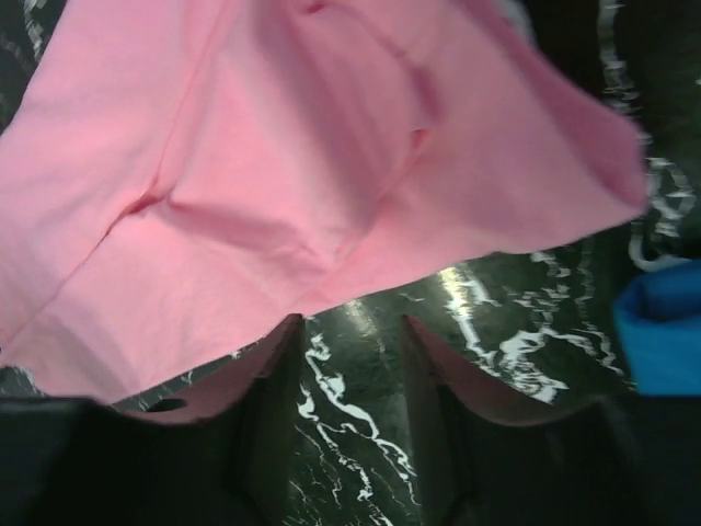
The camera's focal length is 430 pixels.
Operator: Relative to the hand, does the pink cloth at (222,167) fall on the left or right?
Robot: left
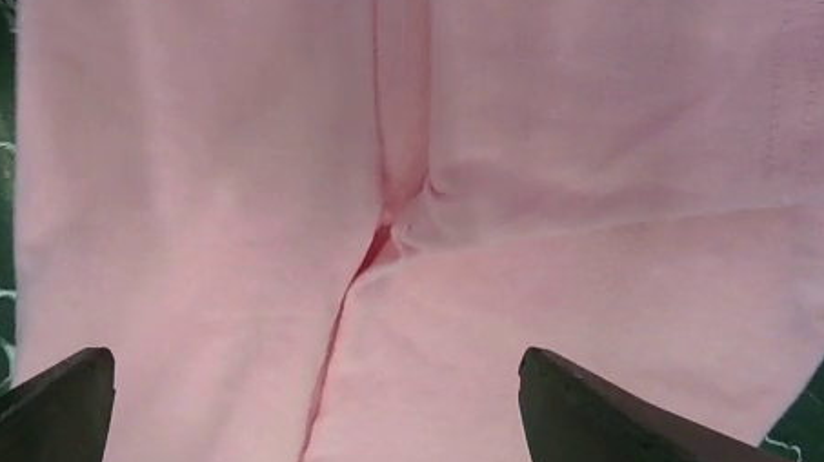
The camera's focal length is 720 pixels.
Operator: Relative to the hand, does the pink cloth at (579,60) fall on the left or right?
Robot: right
